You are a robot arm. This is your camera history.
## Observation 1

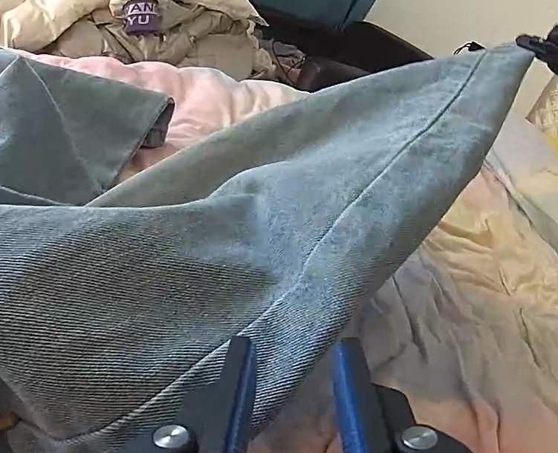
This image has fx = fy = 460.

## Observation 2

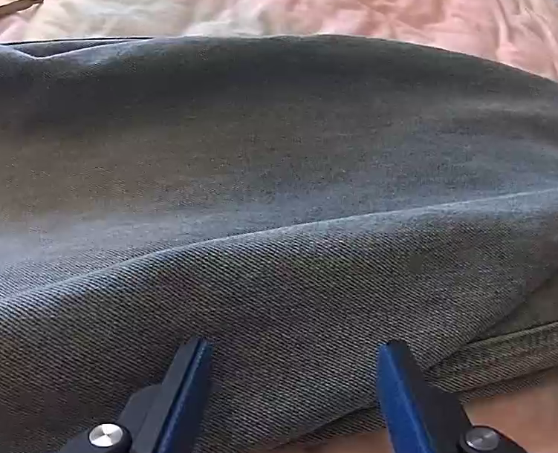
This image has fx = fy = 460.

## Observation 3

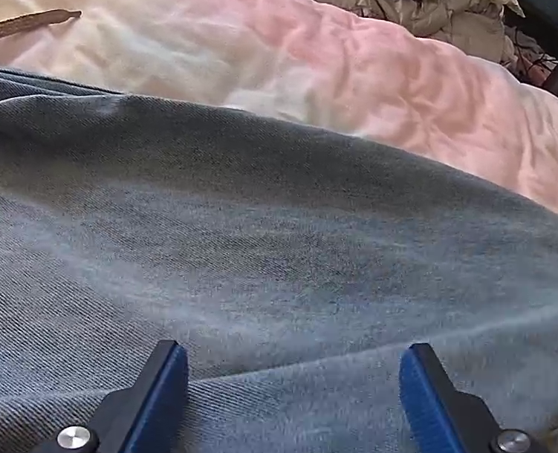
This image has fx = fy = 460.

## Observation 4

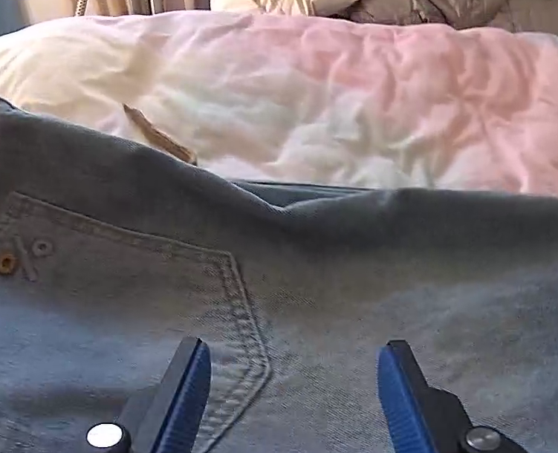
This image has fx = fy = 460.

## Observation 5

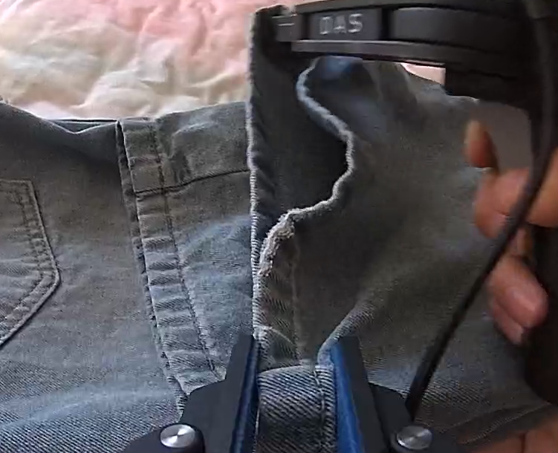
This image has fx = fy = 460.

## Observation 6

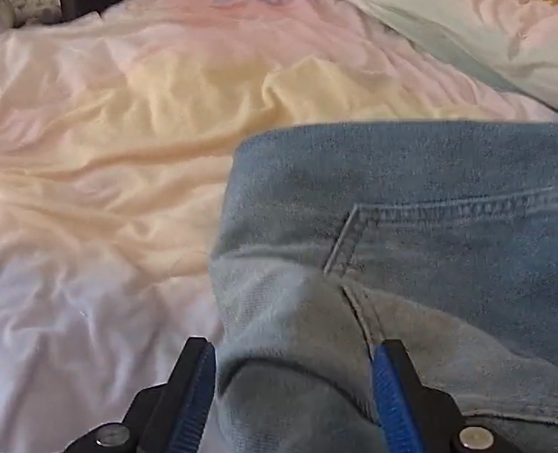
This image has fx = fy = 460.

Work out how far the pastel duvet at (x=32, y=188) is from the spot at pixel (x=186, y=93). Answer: 14 centimeters
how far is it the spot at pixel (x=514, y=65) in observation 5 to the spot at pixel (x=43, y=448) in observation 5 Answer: 17 centimeters
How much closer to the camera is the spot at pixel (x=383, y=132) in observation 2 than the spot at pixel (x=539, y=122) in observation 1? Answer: 99 centimeters
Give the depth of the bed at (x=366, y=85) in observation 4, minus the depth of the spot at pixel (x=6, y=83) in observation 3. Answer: 19 centimeters
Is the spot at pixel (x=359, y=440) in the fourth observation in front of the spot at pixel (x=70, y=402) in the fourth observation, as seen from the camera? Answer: no
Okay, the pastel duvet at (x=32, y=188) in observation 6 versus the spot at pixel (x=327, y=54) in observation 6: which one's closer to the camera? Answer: the pastel duvet at (x=32, y=188) in observation 6
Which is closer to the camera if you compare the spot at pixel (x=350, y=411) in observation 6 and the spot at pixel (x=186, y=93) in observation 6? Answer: the spot at pixel (x=350, y=411) in observation 6
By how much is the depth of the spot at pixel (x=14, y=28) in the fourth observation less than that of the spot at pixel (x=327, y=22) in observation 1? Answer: 57 centimeters
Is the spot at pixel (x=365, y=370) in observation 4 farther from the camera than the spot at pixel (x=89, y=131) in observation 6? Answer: no
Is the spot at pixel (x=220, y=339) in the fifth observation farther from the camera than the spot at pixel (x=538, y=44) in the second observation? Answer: no
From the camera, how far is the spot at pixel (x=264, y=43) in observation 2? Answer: 23 centimeters
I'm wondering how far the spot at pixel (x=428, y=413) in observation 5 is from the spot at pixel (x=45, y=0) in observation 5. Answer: 45 centimeters
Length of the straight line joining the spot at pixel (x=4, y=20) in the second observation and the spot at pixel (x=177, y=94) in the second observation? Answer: 18 centimeters
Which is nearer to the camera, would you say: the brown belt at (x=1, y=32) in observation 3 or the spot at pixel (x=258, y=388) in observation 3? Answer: the spot at pixel (x=258, y=388) in observation 3
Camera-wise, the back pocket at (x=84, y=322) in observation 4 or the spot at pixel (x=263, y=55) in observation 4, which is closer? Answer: the back pocket at (x=84, y=322) in observation 4
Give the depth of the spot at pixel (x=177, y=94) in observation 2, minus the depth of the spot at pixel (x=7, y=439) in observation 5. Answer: 9 centimeters
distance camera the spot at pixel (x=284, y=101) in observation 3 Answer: 31 centimeters
